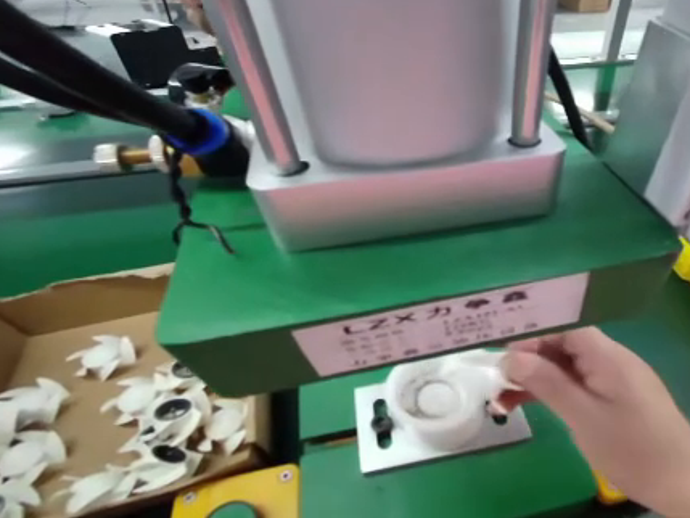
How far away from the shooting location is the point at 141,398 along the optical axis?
0.463 metres

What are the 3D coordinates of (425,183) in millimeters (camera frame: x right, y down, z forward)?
(19, -23, 118)

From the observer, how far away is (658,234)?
11.7 cm

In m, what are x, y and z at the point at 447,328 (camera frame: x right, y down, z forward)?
(0.026, 0.022, 0.130)

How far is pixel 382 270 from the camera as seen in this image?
0.125 m

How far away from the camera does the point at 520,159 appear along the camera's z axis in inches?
4.51

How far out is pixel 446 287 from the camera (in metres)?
0.119

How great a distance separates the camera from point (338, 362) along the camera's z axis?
0.452 feet

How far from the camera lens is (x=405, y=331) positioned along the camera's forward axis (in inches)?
5.06

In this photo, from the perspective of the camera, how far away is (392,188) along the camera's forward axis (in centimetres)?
11.9

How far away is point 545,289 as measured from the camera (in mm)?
120
